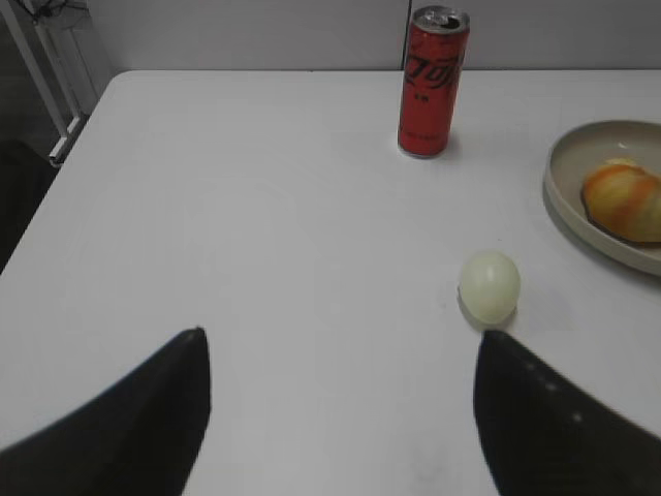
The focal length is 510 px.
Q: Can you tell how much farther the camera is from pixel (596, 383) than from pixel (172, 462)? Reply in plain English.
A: Looks like 28.1 cm.
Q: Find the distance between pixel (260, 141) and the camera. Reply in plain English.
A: 59.1 cm from the camera.
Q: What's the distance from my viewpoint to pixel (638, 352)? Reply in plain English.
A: The camera is 39.5 cm from pixel (638, 352).
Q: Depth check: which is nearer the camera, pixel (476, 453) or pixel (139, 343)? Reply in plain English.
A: Closer: pixel (476, 453)
